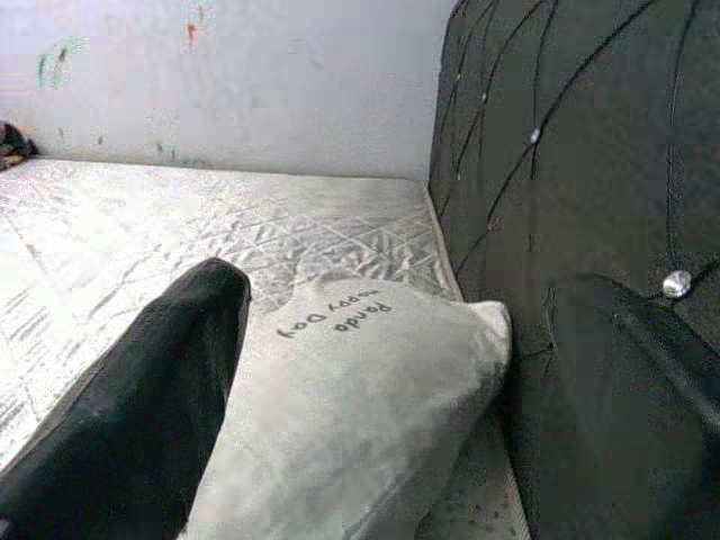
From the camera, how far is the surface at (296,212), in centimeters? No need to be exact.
roughly 119 centimeters
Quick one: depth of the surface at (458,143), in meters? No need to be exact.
roughly 0.98 meters
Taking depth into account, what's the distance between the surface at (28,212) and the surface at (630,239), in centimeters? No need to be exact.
roughly 128 centimeters
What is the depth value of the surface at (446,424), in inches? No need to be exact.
roughly 18 inches
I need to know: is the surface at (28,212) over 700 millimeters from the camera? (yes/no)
yes
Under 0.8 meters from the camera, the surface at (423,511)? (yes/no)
yes
